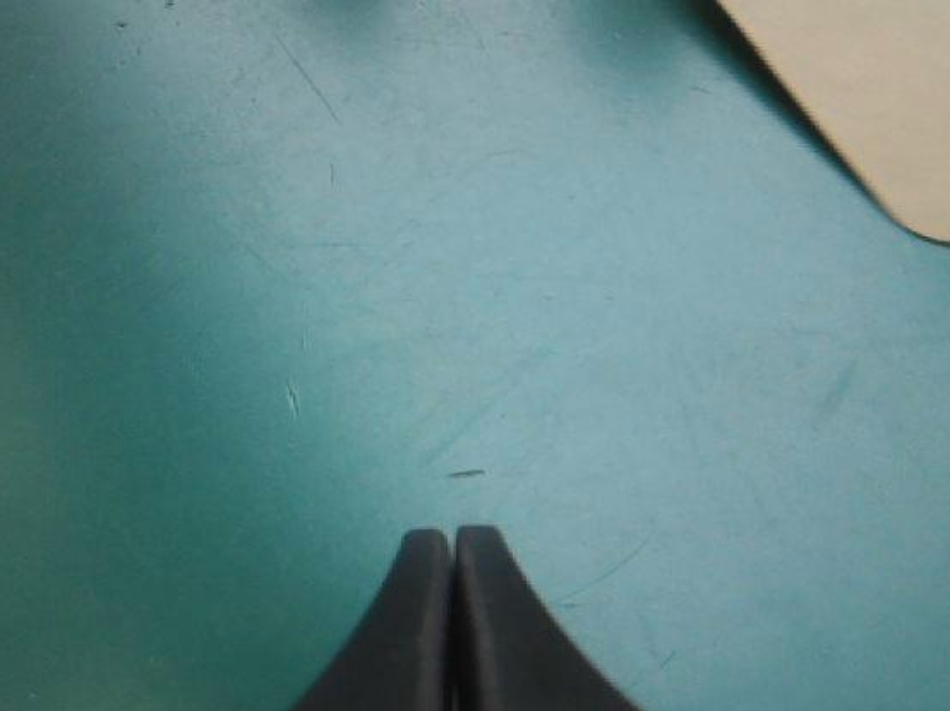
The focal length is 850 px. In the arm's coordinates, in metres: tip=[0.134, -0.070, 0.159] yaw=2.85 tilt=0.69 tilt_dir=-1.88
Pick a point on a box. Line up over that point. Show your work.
Box: at (899, 105)
Going straight down, the gripper lands at: (450, 620)
Offset right in the picture ≈ 0.133 m
Offset up in the picture ≈ 0.140 m
Picture right, in the arm's axes = (cos(yaw), sin(yaw)) = (cos(2.85), sin(2.85)) = (-0.958, 0.287)
Picture up, in the arm's axes = (-sin(yaw), cos(yaw)) = (-0.287, -0.958)
Move = offset right · picture right + offset up · picture up = 0.133 · (-0.958, 0.287) + 0.140 · (-0.287, -0.958) = (-0.168, -0.096) m
Goal = tip + move = (0.134, -0.070) + (-0.168, -0.096) = (-0.034, -0.166) m
Distance to move = √((-0.168)² + (-0.096)²) = 0.193 m
Already lined up (within 0.02 m)? 0.193 ≥ 0.02, so no
